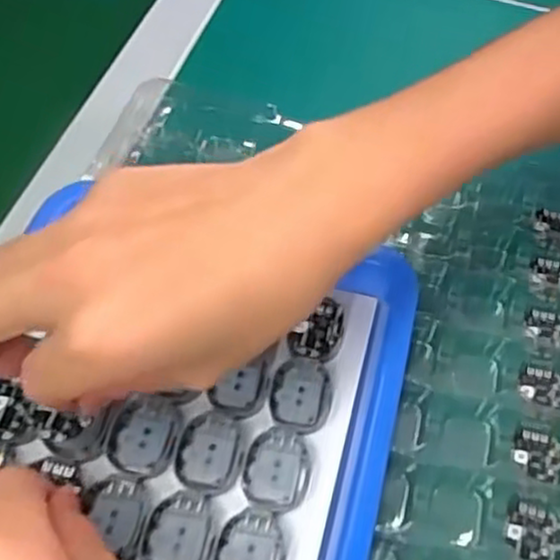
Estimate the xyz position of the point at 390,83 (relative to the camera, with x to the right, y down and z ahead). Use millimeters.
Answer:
(83, -148, 490)

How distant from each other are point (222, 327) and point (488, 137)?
0.118 meters

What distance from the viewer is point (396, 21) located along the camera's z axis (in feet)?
1.504

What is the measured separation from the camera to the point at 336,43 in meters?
0.477

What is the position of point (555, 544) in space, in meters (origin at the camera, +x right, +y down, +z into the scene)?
(0.117, 0.108, 0.297)

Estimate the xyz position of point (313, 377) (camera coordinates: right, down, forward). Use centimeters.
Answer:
(1.6, 3.8, 30.1)

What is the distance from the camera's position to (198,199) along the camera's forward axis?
22.4 cm

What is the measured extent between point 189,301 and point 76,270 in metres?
0.034

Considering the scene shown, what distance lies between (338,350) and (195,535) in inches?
3.36

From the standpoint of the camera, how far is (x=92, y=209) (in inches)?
9.07

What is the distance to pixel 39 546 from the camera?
19.9cm

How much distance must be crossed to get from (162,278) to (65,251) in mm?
32

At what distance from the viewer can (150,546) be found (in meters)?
0.279

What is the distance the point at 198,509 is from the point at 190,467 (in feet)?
0.050

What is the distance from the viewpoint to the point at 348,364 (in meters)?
0.306

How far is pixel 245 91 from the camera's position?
0.499 meters

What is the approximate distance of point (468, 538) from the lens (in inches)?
11.92

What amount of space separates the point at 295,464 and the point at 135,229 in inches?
4.82
